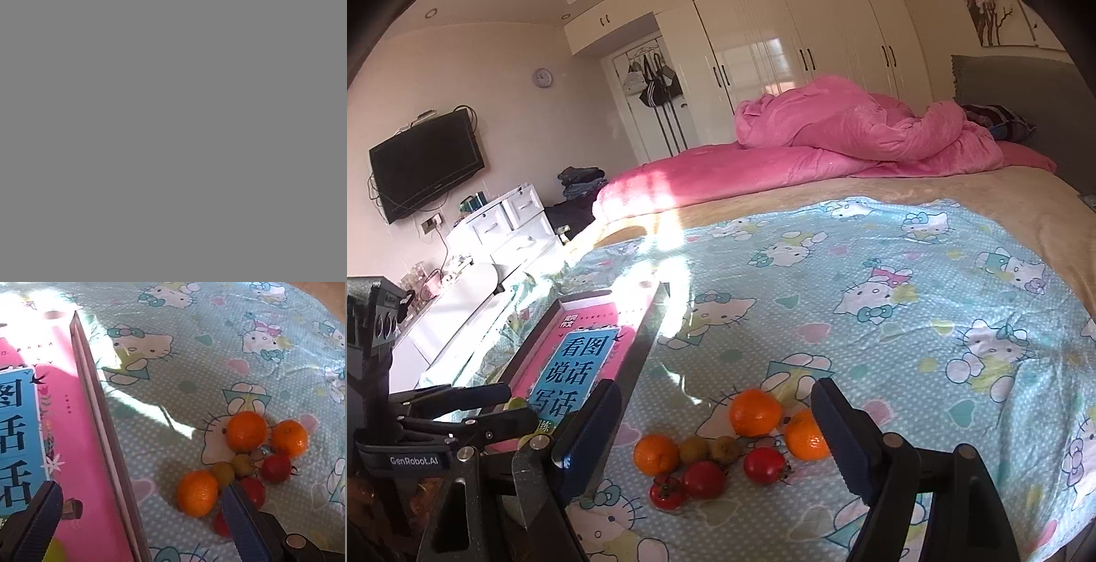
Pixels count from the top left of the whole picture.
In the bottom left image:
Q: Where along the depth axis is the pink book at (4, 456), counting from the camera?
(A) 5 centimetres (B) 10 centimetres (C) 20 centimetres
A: (C) 20 centimetres
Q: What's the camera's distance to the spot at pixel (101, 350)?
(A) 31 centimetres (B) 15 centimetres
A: (A) 31 centimetres
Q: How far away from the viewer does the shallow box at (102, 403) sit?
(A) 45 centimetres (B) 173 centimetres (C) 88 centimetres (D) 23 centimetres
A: (D) 23 centimetres
